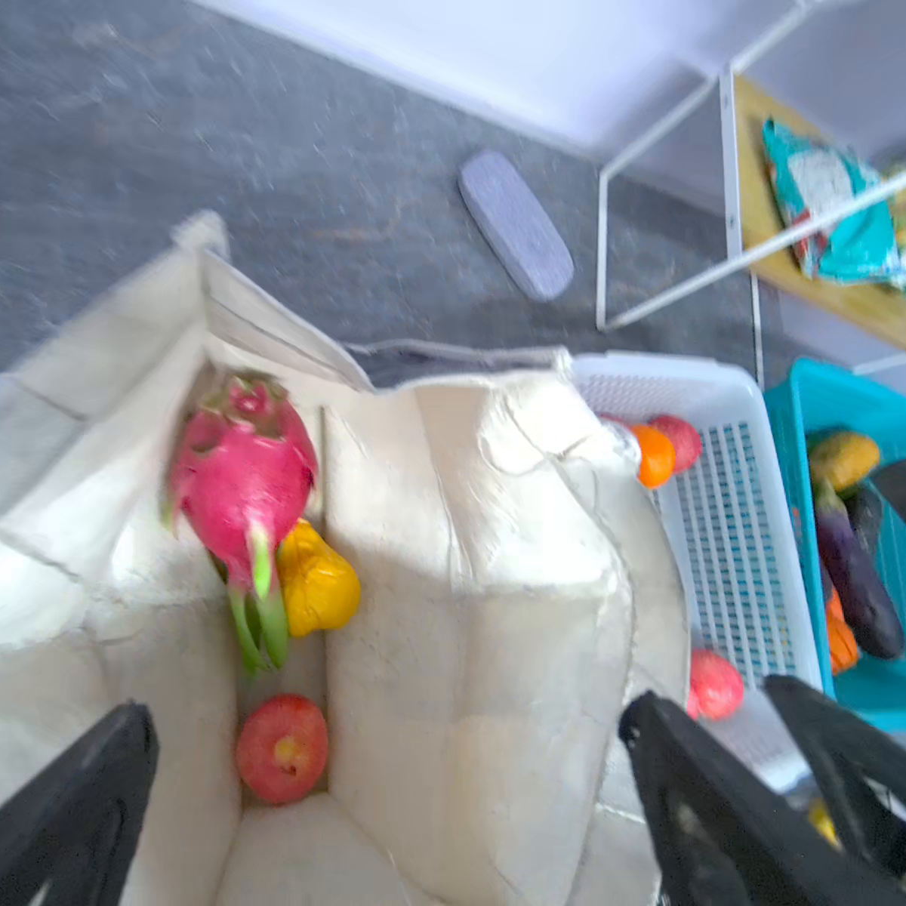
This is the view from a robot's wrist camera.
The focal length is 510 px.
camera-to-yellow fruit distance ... 35 centimeters
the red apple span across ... 6 centimeters
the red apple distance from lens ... 33 centimeters
